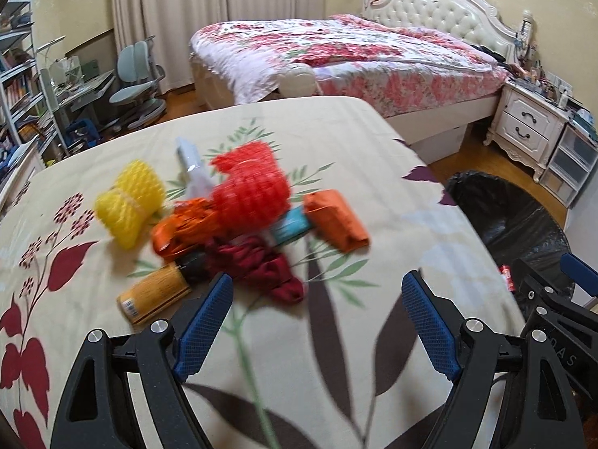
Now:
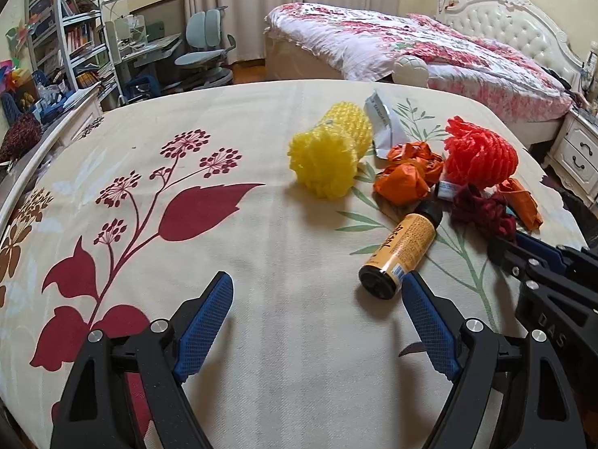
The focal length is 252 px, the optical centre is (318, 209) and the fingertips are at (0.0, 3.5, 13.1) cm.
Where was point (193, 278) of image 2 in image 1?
[59, 317]
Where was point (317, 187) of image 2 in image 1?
[118, 242]
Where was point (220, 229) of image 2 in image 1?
[73, 280]
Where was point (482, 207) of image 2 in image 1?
[233, 256]
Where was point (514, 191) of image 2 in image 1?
[315, 209]
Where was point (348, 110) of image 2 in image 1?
[130, 171]
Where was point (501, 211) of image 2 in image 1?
[262, 255]
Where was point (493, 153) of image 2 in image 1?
[244, 191]
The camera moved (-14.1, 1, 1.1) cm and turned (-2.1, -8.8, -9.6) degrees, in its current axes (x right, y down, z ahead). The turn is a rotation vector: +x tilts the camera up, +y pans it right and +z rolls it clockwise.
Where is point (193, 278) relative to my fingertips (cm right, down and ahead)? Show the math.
Same point in image 1: (59, 317)
Lens distortion: too large to triangulate
Depth ≈ 13.4 cm
Right of the camera ≈ -7.5 cm
Down from the camera ≈ 4.1 cm
Offset = (right, down, depth) - fingertips = (-7.5, 4.1, 13.4) - (0.0, 3.5, 13.1) = (-7.5, 0.6, 0.3) cm
Between the fingers? no
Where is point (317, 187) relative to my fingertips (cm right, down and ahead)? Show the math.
Same point in image 1: (118, 242)
Lens distortion: too large to triangulate
Depth ≈ 17.2 cm
Right of the camera = (x - centre x) × depth / focal length = (317 - 318) × 17.2 / 252 = -0.1 cm
Down from the camera = (y - centre y) × depth / focal length = (187 - 209) × 17.2 / 252 = -1.5 cm
Offset = (right, down, depth) - fingertips = (-0.1, -1.5, 17.2) - (0.0, 3.5, 13.1) = (-0.1, -5.0, 4.1) cm
Between the fingers? no
